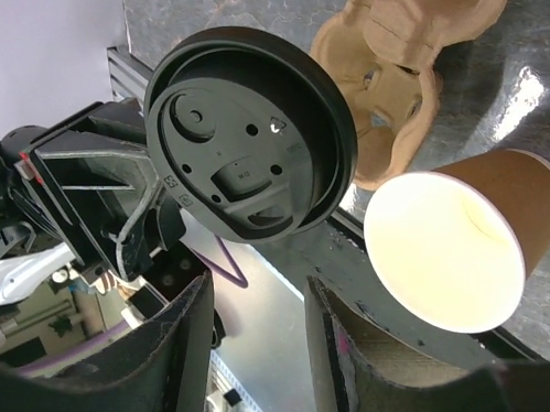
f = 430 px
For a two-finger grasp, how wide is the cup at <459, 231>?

7.9 cm.

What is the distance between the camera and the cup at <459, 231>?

28.4 cm.

